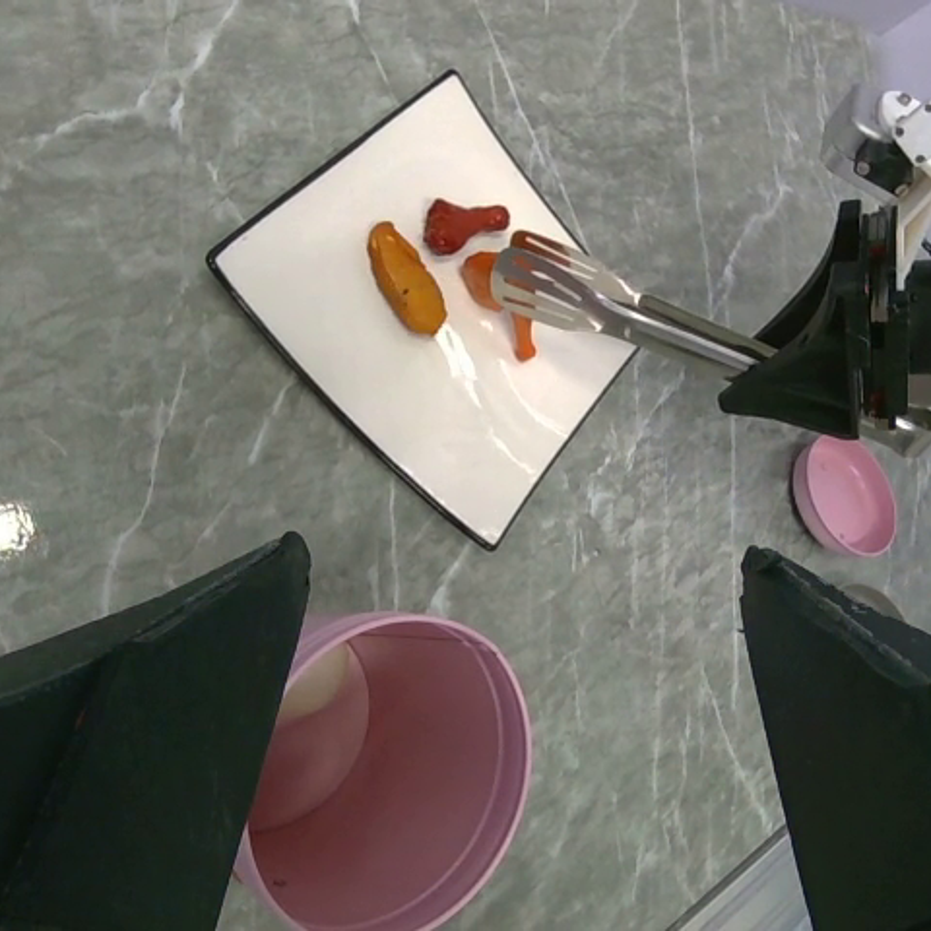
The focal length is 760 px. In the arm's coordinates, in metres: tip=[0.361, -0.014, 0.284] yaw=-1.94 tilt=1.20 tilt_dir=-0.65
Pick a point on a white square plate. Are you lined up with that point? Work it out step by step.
White square plate: pixel (470, 421)
Where the gripper would land if it went straight down: (211, 608)
Offset right in the image ≈ 0.130 m
Offset up in the image ≈ 0.115 m
Image right, in the arm's axes = (cos(yaw), sin(yaw)) = (cos(-1.94), sin(-1.94)) = (-0.361, -0.933)
Image up, in the arm's axes = (-sin(yaw), cos(yaw)) = (0.933, -0.361)
Move = offset right × image right + offset up × image up = 0.130 × (-0.361, -0.933) + 0.115 × (0.933, -0.361) = (0.060, -0.163) m
Target = tip + move = (0.361, -0.014) + (0.060, -0.163) = (0.421, -0.177) m
Length of the move = √(0.060² + (-0.163)²) = 0.174 m
Lined up (within 0.02 m)? 0.174 ≥ 0.02, so no
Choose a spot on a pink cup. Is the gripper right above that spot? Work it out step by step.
Pink cup: pixel (392, 805)
Where the gripper would land if it went straight down: (211, 608)
Offset right in the image ≈ 0.071 m
Offset up in the image ≈ -0.086 m
Image right, in the arm's axes = (cos(yaw), sin(yaw)) = (cos(-1.94), sin(-1.94)) = (-0.361, -0.933)
Image up, in the arm's axes = (-sin(yaw), cos(yaw)) = (0.933, -0.361)
Move = offset right × image right + offset up × image up = 0.071 × (-0.361, -0.933) + (-0.086) × (0.933, -0.361) = (-0.106, -0.035) m
Target = tip + move = (0.361, -0.014) + (-0.106, -0.035) = (0.255, -0.049) m
Length of the move = √((-0.106)² + (-0.035)²) = 0.112 m
Lined up (within 0.02 m)? 0.112 ≥ 0.02, so no
